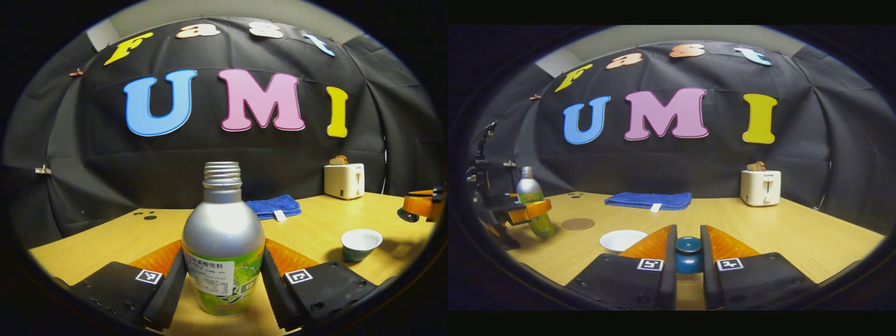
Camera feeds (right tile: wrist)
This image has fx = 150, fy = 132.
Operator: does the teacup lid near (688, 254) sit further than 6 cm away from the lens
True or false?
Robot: True
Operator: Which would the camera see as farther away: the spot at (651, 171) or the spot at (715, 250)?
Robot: Looks like the spot at (651, 171).
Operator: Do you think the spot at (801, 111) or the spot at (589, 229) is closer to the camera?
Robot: The spot at (589, 229), by the look of it.
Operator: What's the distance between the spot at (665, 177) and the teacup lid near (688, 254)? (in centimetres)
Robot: ~58.6 cm
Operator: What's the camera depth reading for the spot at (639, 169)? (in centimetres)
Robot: It's roughly 68.7 cm from the lens.
